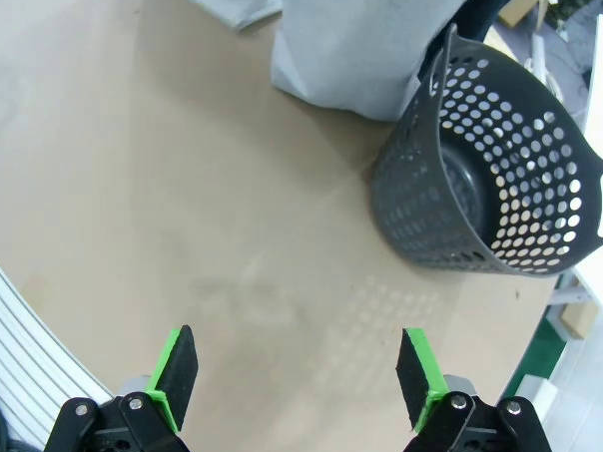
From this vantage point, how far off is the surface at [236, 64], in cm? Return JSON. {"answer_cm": 47.3}
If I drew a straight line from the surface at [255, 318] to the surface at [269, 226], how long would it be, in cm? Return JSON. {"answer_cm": 11.1}
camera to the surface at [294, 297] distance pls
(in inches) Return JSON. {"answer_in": 16.7}
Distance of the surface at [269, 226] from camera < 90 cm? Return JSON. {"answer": true}
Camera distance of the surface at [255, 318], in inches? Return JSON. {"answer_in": 16.2}
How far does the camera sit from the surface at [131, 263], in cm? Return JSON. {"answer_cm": 39.4}
